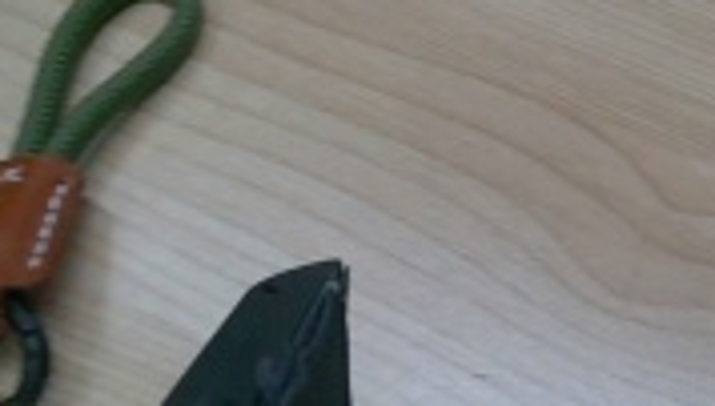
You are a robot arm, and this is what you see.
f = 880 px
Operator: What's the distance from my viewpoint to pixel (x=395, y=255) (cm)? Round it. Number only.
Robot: 19
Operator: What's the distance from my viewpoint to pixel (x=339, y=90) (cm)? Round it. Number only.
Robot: 21
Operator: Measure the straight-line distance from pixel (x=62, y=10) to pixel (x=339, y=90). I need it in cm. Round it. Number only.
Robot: 8
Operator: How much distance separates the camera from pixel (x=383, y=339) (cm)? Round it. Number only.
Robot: 18
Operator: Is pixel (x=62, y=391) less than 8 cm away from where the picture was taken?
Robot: No.
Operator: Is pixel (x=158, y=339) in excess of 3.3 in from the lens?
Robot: Yes.
